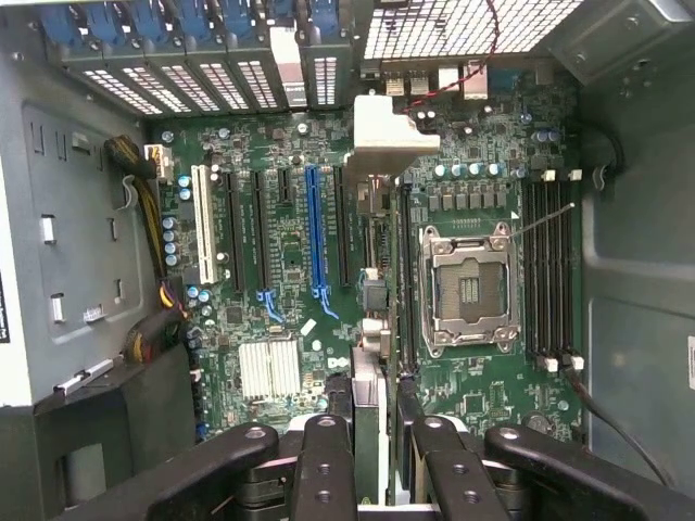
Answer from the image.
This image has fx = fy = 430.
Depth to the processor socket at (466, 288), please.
The processor socket at (466, 288) sits about 33.0 centimeters away.
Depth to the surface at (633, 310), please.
The surface at (633, 310) sits about 28.4 centimeters away.
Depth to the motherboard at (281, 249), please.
The motherboard at (281, 249) sits about 32.4 centimeters away.
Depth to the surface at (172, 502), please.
The surface at (172, 502) sits about 7.9 centimeters away.
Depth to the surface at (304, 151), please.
The surface at (304, 151) sits about 32.0 centimeters away.
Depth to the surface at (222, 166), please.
The surface at (222, 166) sits about 31.8 centimeters away.
